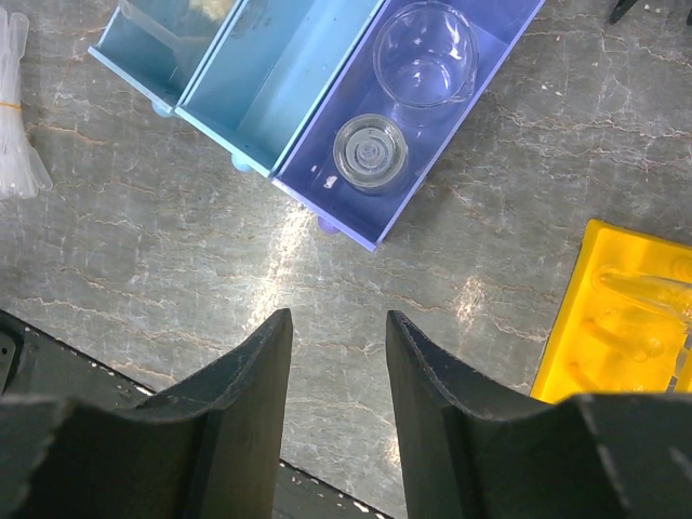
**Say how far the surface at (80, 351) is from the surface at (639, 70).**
Roughly 0.494 metres.

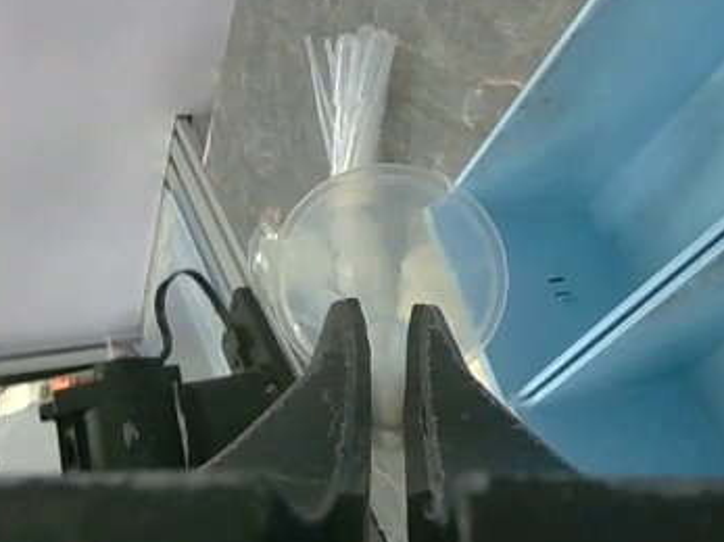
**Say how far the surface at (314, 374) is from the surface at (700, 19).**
Roughly 0.181 metres.

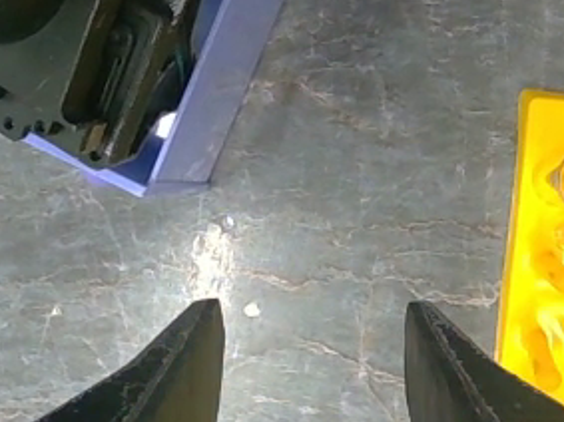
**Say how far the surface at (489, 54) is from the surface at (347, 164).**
Roughly 0.076 metres.

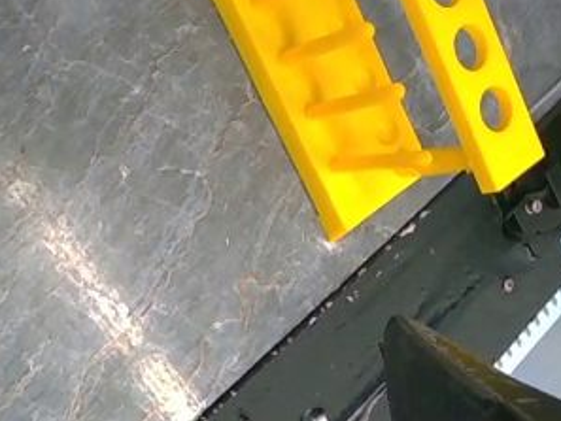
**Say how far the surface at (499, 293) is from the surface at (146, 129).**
Roughly 0.261 metres.

